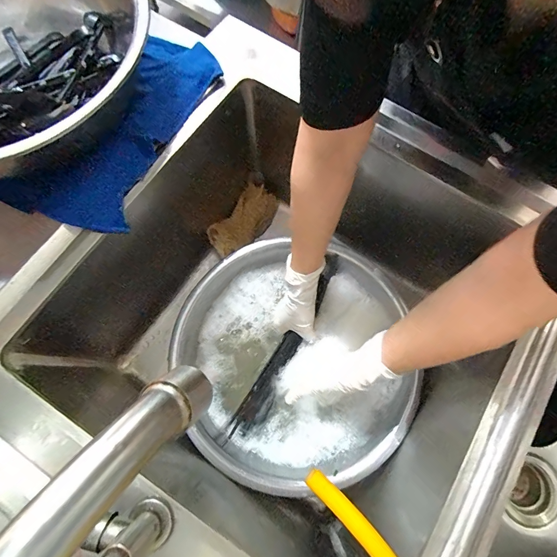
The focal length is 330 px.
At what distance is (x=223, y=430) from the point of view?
517 mm

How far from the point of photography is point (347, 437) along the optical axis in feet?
1.683

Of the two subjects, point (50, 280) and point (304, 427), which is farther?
point (304, 427)

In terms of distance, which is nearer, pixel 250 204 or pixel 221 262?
pixel 221 262

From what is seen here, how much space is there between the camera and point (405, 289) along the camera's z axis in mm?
511

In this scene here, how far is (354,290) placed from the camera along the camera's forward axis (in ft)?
1.880

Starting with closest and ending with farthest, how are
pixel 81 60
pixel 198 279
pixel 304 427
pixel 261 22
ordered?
1. pixel 81 60
2. pixel 304 427
3. pixel 198 279
4. pixel 261 22

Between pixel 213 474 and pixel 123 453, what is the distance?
490 mm

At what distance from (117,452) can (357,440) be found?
0.490 meters

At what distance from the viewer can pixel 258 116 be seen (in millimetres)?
506

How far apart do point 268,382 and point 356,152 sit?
374 millimetres

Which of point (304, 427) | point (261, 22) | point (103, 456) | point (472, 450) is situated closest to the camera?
point (103, 456)

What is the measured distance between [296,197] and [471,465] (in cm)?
33.6

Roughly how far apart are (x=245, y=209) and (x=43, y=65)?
1.149 feet

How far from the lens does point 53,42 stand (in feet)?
1.491

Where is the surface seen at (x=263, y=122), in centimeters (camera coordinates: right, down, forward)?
(-2.3, -24.5, 52.2)

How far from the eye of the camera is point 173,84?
0.439m

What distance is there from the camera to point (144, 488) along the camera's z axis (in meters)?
0.312

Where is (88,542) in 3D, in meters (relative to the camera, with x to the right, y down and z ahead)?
(-0.149, 0.207, 0.256)

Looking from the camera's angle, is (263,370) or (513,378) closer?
(513,378)

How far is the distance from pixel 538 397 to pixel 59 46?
0.725 m

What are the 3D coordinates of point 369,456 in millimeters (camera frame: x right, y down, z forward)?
(130, 256, 462)

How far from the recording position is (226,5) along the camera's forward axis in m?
1.489
